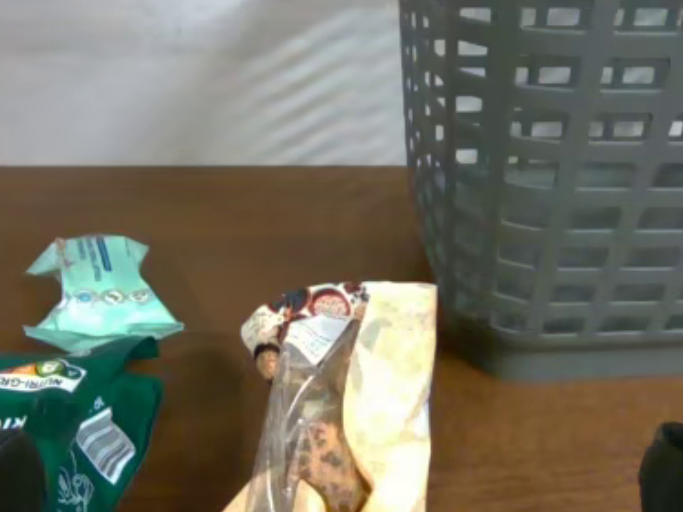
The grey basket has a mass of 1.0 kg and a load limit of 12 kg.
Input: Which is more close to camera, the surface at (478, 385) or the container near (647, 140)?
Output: The container near (647, 140).
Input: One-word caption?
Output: Wrappers
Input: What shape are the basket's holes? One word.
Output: Rectangular
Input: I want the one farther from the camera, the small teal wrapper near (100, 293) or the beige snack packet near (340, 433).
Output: The small teal wrapper.
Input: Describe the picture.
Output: Several crumpled packets lie on a brown wooden surface beside a grey plastic basket with holes in its sides.
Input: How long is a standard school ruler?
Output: About 30 centimetres
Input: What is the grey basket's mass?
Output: The grey basket's mass is 1.0 kg.
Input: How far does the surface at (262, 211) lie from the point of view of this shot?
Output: 54.0cm.
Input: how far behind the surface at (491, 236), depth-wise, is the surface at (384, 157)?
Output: 33.4cm.
